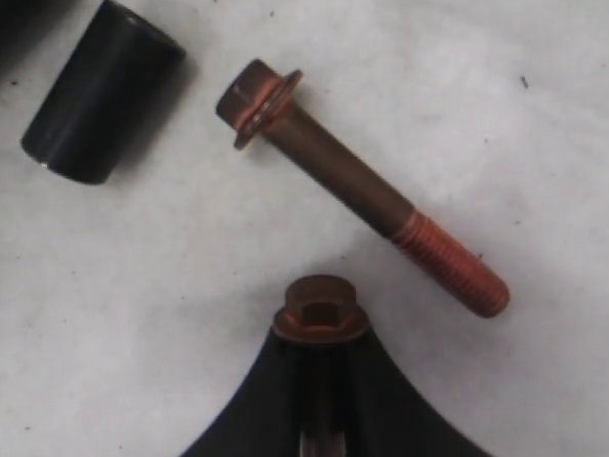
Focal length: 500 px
distance from camera to the loose bolt at (x=363, y=187) (millimeters)?
98

Which is closer to where the photo was taken from, point (x=21, y=310) or point (x=362, y=374)?
point (x=362, y=374)

How far is the gripped bolt at (x=321, y=309) from me, looking through this camera (millimeters)?
105

